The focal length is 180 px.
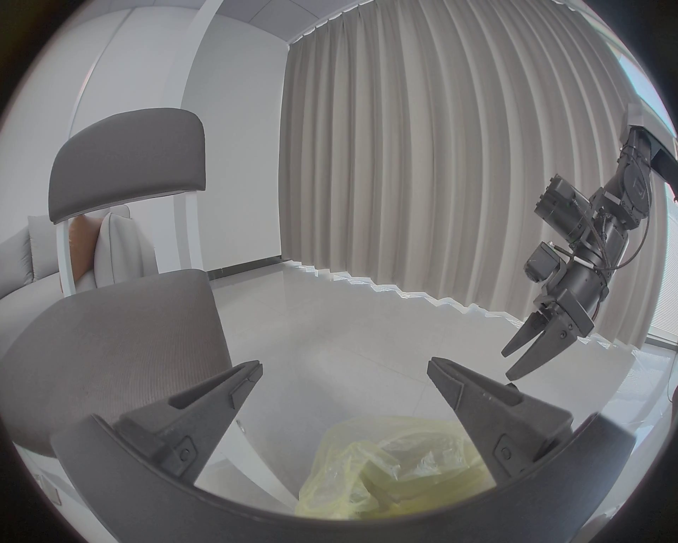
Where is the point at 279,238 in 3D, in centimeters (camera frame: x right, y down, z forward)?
(-67.1, -38.3, 198.9)

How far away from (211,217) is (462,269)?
6.504 ft

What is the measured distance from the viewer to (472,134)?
2.520ft

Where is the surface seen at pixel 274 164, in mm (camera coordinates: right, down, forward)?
(-700, -1173, 1746)

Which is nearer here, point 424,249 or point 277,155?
point 424,249

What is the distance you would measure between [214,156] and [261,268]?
1205mm

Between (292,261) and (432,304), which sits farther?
(292,261)

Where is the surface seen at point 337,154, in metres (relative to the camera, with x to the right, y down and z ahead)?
(-0.006, -0.967, 1.341)

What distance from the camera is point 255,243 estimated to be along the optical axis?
1761 millimetres

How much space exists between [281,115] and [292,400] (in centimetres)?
253.7

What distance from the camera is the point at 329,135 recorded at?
133.5 centimetres

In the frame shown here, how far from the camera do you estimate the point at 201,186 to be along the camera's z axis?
305mm

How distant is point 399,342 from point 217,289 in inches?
54.34

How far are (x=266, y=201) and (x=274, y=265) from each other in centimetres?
71.1

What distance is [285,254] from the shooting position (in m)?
2.03

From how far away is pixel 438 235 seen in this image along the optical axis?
108.1 cm

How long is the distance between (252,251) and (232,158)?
937mm

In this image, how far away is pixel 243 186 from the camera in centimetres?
153.3

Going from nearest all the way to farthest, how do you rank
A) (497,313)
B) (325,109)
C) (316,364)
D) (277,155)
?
(316,364) < (497,313) < (325,109) < (277,155)

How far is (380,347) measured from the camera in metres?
0.75

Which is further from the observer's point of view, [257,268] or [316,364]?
[257,268]

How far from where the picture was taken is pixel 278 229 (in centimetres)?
196.4

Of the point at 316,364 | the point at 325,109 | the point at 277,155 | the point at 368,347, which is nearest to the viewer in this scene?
the point at 316,364
